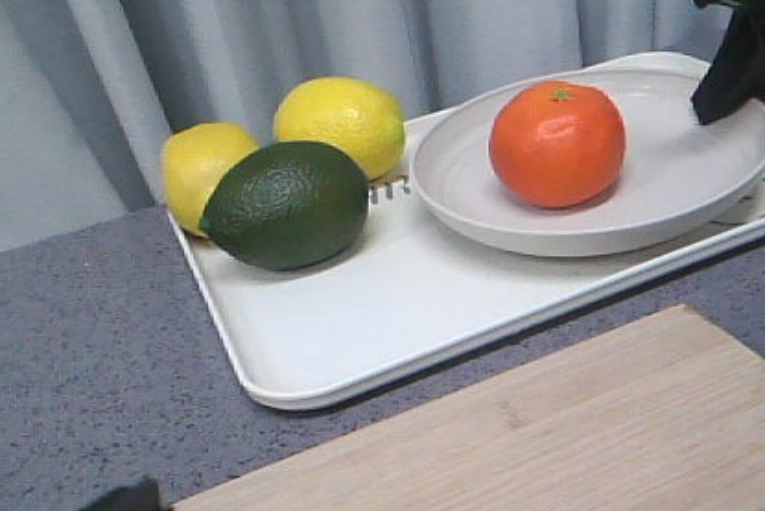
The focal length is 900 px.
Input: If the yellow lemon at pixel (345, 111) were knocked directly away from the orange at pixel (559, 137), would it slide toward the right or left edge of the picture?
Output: left
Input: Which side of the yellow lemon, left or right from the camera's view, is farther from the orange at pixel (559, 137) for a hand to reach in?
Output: left
